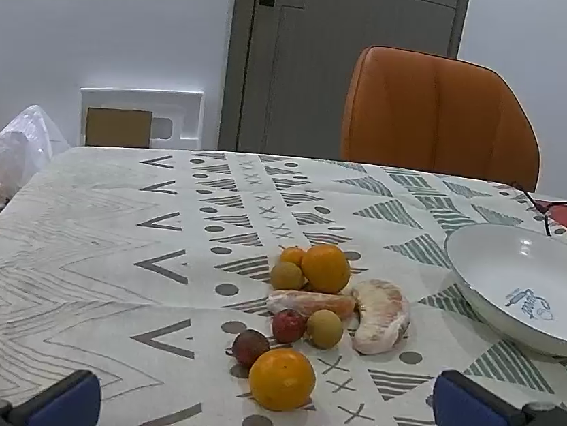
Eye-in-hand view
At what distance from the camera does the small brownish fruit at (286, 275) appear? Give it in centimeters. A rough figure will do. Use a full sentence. The depth of the small brownish fruit at (286, 275) is 41 cm.
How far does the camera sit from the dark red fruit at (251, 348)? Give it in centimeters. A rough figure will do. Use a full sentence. Measured from the camera, the dark red fruit at (251, 348) is 33 cm away.
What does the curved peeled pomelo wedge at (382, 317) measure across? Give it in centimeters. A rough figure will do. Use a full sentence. The width of the curved peeled pomelo wedge at (382, 317) is 4 cm.
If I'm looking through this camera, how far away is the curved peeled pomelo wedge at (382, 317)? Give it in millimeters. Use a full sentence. Along the camera's viewing axis, the curved peeled pomelo wedge at (382, 317) is 379 mm out.
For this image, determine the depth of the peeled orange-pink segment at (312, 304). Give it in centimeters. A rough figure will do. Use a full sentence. The peeled orange-pink segment at (312, 304) is at a depth of 38 cm.
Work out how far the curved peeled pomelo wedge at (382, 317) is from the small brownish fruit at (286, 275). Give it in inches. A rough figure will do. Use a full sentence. The segment joining the curved peeled pomelo wedge at (382, 317) and the small brownish fruit at (286, 275) has a length of 3 in.
